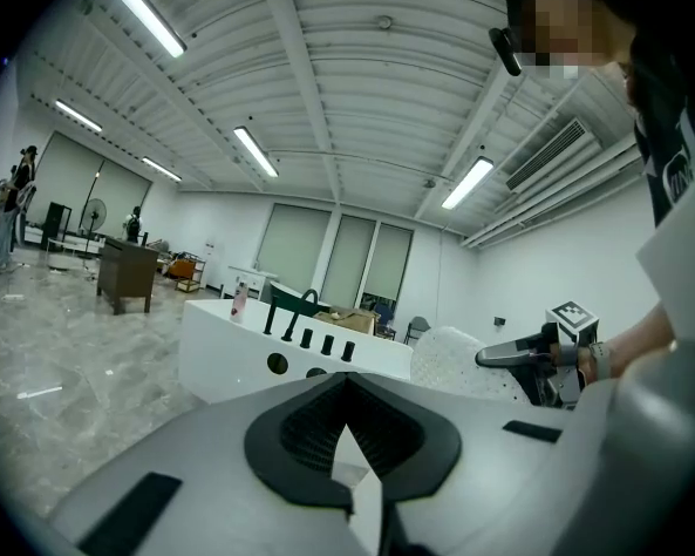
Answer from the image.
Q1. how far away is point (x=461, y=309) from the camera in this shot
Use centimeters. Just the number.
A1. 349.8

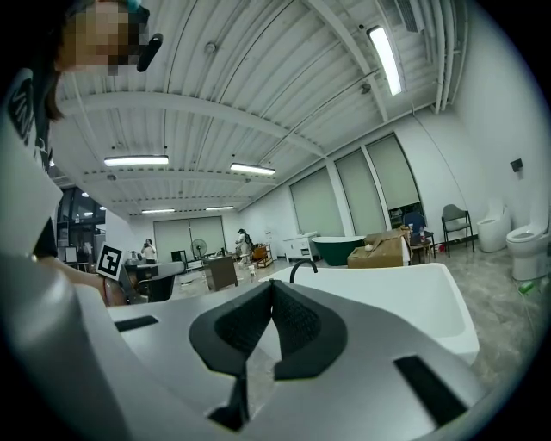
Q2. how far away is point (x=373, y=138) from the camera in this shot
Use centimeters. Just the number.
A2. 233.8

